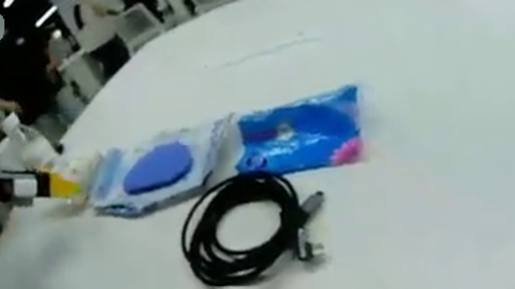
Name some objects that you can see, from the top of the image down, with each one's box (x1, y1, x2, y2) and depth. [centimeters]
- white office chair: [113, 4, 164, 53], 259.0 cm
- blue plastic packet: [236, 85, 362, 173], 29.9 cm
- blue and white packet: [90, 117, 232, 217], 35.4 cm
- coiled black cable: [180, 173, 320, 288], 22.6 cm

